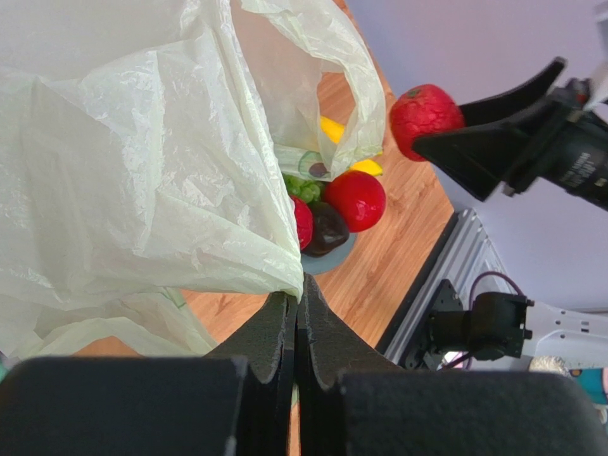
**The wrinkled red fruit near x=423, y=116: more than 20 inches from the lens or not? Write 1 for yes and 0 for no.**
0

**What's the distance from my viewpoint to the point at x=541, y=60? Roughly is fine.**
25 inches

**Can you see whether the point at x=398, y=140 or the point at x=469, y=257 is farther from the camera?**
the point at x=469, y=257

**In three-dimensional space, how far apart are the wrinkled red fruit near x=423, y=116 and the point at x=469, y=257? Roughly is fine.**
20 inches

**Compare the depth of the point at x=438, y=96 and the point at x=396, y=74; which is closer to the camera?**
the point at x=438, y=96

**closer one? the point at x=591, y=215 / the point at x=230, y=345**
the point at x=230, y=345

